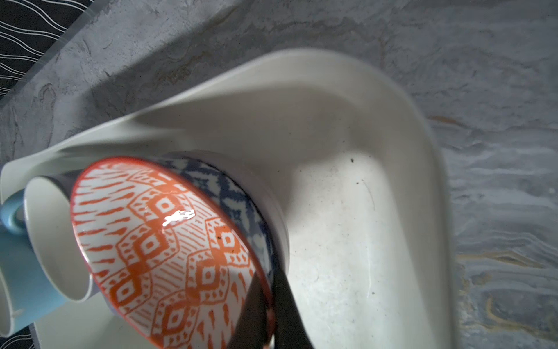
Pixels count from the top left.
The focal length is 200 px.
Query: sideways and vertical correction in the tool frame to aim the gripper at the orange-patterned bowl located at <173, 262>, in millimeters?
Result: It's 62 millimeters left and 21 millimeters down.
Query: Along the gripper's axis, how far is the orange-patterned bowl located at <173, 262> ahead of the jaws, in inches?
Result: Close to 1.1 inches.
